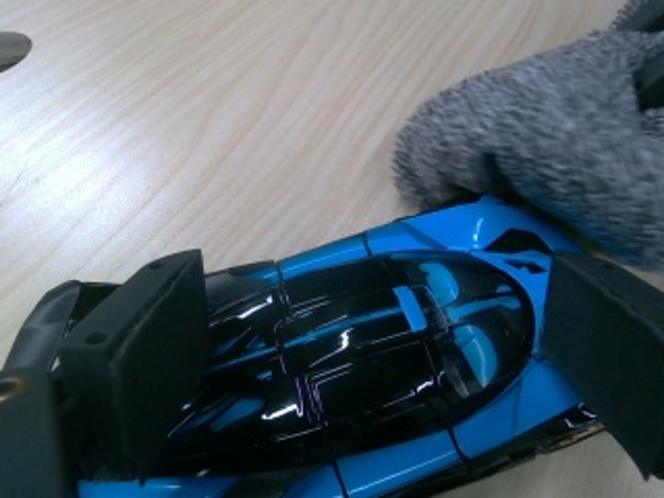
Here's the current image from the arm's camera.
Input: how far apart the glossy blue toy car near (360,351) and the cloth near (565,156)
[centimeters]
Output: 7.4
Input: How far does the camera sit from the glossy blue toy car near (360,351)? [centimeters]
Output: 9.6
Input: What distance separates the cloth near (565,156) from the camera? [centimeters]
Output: 11.6
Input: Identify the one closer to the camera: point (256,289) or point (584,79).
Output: point (256,289)
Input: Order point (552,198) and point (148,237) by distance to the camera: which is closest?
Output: point (552,198)
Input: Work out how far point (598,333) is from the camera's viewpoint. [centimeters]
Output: 7.3
